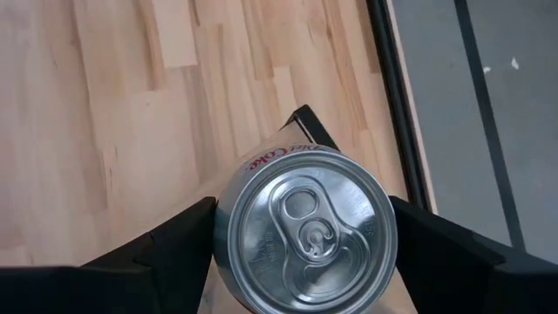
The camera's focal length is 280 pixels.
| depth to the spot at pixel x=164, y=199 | 34.6 centimetres |
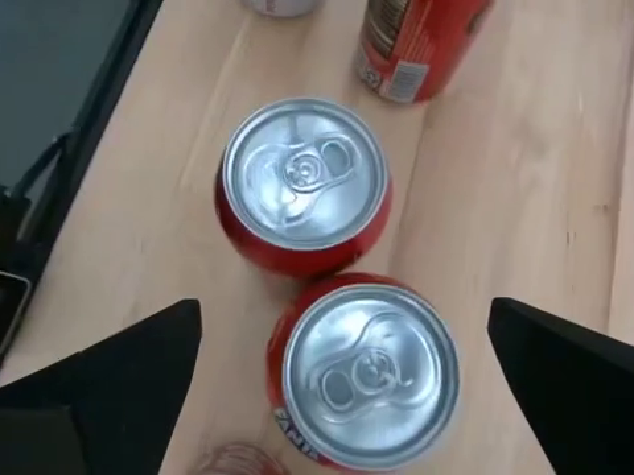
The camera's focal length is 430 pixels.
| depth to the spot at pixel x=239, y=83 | 28.5 centimetres |
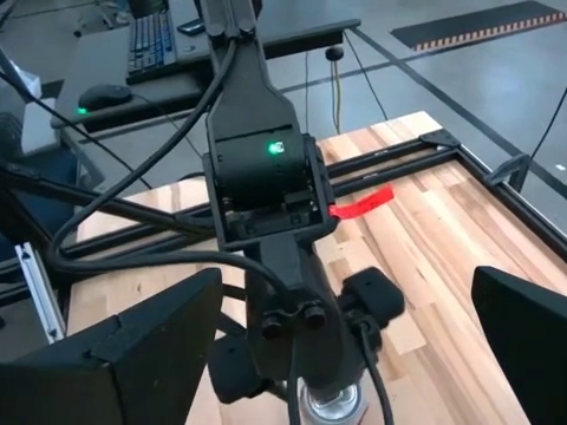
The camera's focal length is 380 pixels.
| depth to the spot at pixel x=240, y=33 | 28.5 centimetres |
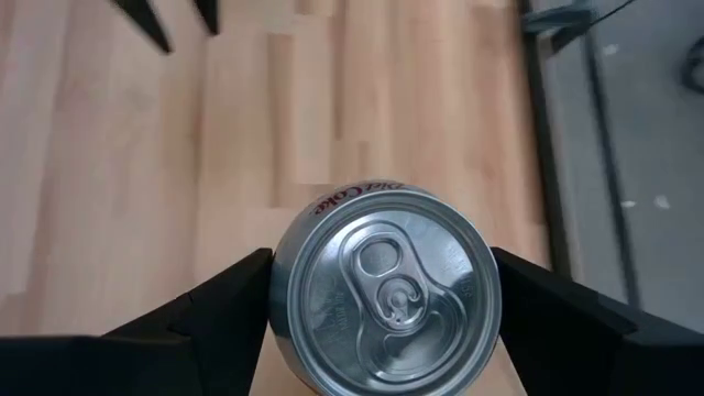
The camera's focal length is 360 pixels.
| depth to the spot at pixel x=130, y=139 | 35.2 centimetres |
